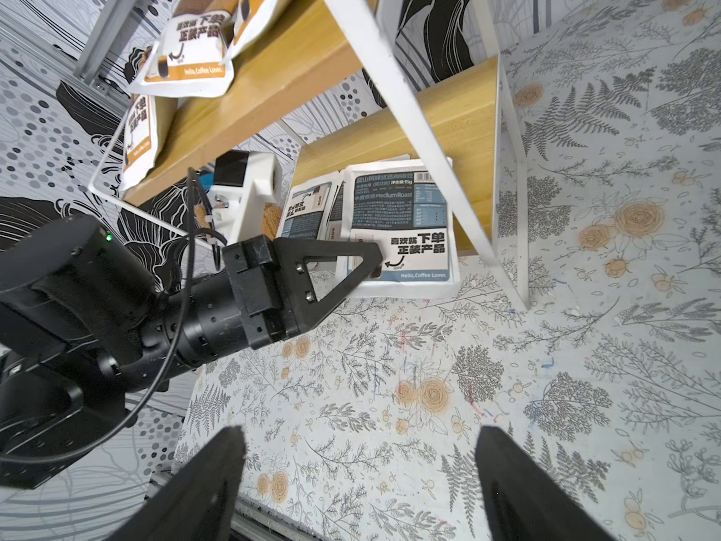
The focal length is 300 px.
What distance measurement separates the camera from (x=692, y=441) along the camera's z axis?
0.813ft

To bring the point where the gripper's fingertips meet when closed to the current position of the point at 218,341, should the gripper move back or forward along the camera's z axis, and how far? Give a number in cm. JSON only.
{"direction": "forward", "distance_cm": 12.3}

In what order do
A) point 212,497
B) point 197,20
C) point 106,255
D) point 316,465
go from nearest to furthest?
point 212,497, point 106,255, point 197,20, point 316,465

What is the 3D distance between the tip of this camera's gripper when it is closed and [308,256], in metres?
0.156

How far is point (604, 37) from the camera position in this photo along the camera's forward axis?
41.6cm

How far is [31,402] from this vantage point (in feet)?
0.604

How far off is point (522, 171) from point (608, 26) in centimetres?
22.2

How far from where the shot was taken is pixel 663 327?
0.922 ft

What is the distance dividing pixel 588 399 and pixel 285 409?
1.429ft

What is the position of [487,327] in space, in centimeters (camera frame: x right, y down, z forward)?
(15.6, 6.6, 37.3)

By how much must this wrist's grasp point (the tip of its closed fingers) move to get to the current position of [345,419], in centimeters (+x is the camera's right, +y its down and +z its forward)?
(-2.2, 15.4, 34.9)

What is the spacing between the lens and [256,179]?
237 mm

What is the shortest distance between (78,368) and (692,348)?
1.572 ft

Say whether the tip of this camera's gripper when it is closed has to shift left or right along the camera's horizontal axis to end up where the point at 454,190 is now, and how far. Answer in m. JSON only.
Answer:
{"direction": "right", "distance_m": 0.054}

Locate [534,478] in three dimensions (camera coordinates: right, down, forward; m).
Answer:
(0.041, 0.046, 0.071)

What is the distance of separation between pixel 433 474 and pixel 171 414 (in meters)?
0.691

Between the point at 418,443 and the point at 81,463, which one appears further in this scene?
the point at 81,463

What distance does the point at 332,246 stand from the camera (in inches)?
9.37

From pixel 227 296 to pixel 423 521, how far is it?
1.059ft

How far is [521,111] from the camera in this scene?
454 millimetres

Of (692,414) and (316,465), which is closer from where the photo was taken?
(692,414)

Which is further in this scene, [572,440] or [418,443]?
[418,443]

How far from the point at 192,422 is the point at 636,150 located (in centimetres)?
89.0

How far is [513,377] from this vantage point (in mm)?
338

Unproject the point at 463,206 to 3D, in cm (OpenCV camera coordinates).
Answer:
(6.3, -3.7, 18.7)

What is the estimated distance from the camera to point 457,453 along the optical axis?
1.131ft

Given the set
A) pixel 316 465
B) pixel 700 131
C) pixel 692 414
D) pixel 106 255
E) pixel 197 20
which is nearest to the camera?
pixel 106 255
